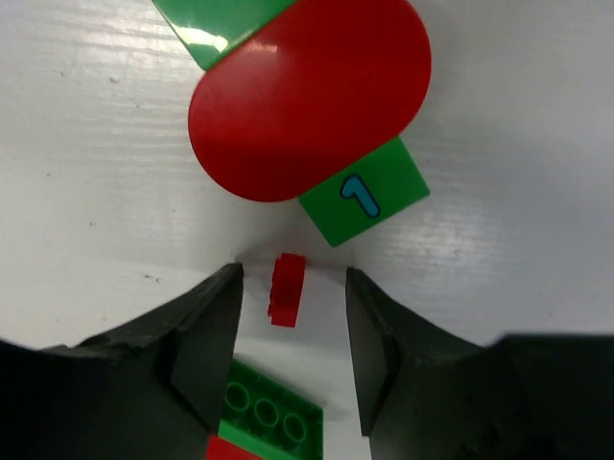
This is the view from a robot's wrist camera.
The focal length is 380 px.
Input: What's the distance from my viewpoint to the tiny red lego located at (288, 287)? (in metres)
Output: 0.141
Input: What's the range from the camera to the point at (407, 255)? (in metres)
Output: 0.147
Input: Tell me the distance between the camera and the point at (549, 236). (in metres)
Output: 0.141
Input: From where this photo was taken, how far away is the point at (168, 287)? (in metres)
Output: 0.158
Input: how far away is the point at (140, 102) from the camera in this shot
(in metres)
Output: 0.124
